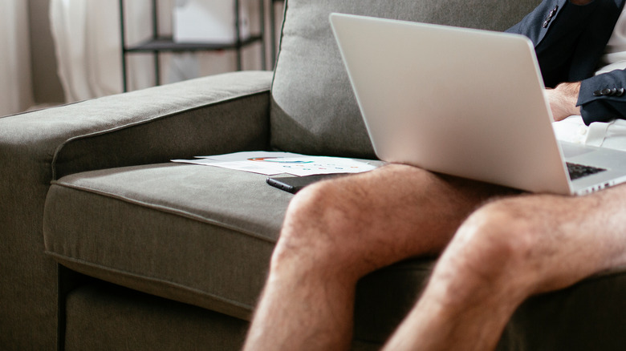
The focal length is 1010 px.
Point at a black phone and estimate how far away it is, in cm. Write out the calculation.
Location: (298, 181)
Edge pixels: (268, 183), (347, 173)
Size in the image = √((347 − 268)² + (183 − 173)²) = 80 px
Physical size ≈ 12.7 cm
Distance = focal length × physical size / size in the image = 1010 × 12.7 / 80 = 160.3 cm
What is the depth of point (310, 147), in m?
1.987
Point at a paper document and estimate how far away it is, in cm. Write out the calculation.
Location: (281, 163)
Edge pixels: (173, 159), (376, 166)
Size in the image = √((376 − 173)² + (166 − 159)²) = 203 px
Physical size ≈ 36.2 cm
Distance = focal length × physical size / size in the image = 1010 × 36.2 / 203 = 180.1 cm
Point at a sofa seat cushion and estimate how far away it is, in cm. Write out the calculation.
Location: (169, 231)
Edge pixels: (46, 216), (273, 243)
Size in the image = √((273 − 46)² + (243 − 216)²) = 229 px
Physical size ≈ 35.4 cm
Distance = focal length × physical size / size in the image = 1010 × 35.4 / 229 = 156.1 cm
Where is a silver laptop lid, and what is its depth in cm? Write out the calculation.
Location: (453, 100)
Edge pixels: (331, 22), (563, 163)
Size in the image = √((563 − 331)² + (163 − 22)²) = 271 px
Physical size ≈ 35.7 cm
Distance = focal length × physical size / size in the image = 1010 × 35.7 / 271 = 133.1 cm
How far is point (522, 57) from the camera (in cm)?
120.3
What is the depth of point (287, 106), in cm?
201.7
